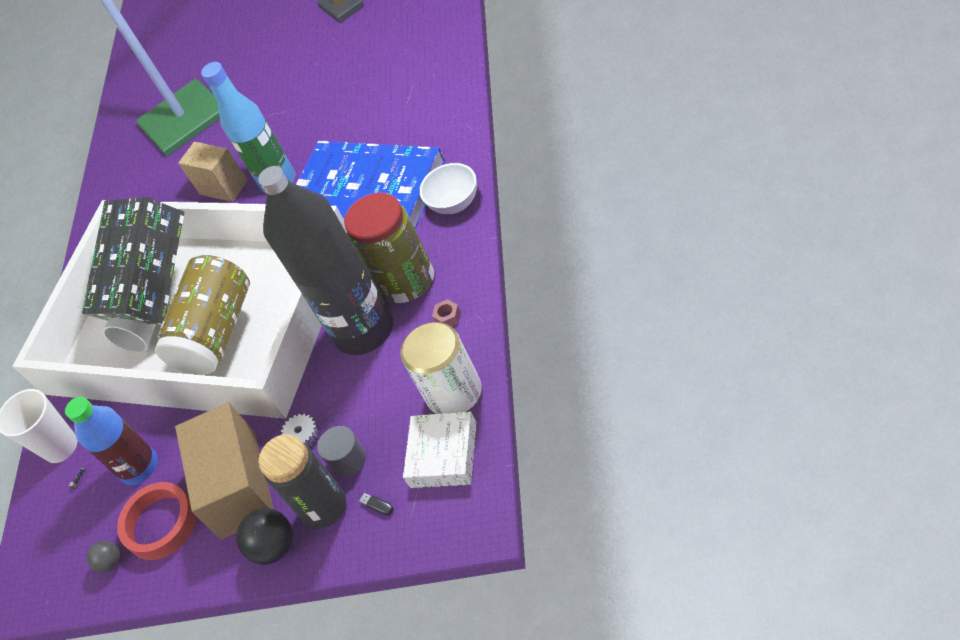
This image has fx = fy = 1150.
1. Tell me the distance from the viewpoint to the bowl located at 449,188.
1. 305 cm
2. 166 cm
2.
2. What is the true 3D distance from the cup located at 45,433 to the box located at 133,260?
1. 13 cm
2. 7 cm
3. 26 cm
4. 3 cm
3.
3. i need the depth for the box located at 133,260
1. 86 cm
2. 157 cm
2.
4. Tell me the distance from the viewpoint to the nut located at 444,309.
1. 108 cm
2. 153 cm
2.
